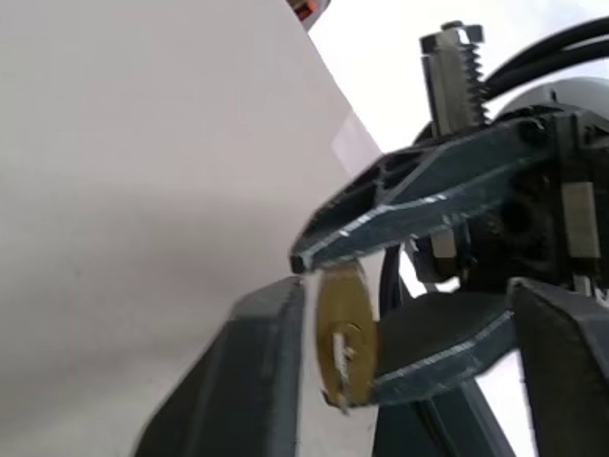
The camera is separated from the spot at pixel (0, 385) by 20 centimeters.
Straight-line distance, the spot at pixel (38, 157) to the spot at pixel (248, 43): 28 centimeters.
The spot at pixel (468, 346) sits 13 centimeters from the camera.
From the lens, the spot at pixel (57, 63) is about 30 centimeters away.
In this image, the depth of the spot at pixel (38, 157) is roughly 26 centimeters.
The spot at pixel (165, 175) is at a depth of 33 centimeters.
